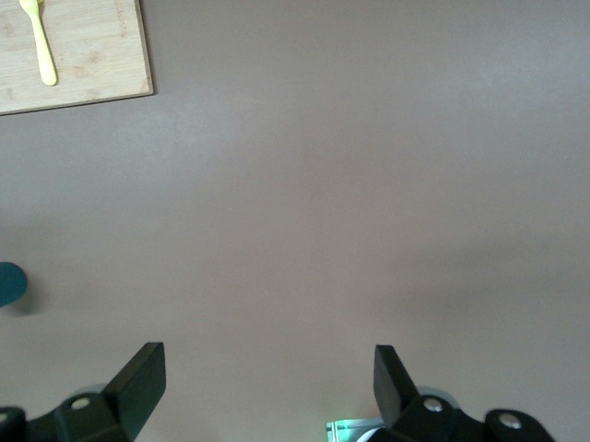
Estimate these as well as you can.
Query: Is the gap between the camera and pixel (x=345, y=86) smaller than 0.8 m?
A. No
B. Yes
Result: B. Yes
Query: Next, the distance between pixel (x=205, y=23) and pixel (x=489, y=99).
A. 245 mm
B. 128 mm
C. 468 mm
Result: C. 468 mm
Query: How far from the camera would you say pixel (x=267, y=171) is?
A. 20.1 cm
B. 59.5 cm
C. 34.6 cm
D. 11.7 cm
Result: B. 59.5 cm
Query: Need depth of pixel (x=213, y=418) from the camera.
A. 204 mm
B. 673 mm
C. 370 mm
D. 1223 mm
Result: B. 673 mm
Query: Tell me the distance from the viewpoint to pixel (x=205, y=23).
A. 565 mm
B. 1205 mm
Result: A. 565 mm
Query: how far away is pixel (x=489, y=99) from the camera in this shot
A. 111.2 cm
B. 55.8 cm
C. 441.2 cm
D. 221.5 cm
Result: B. 55.8 cm
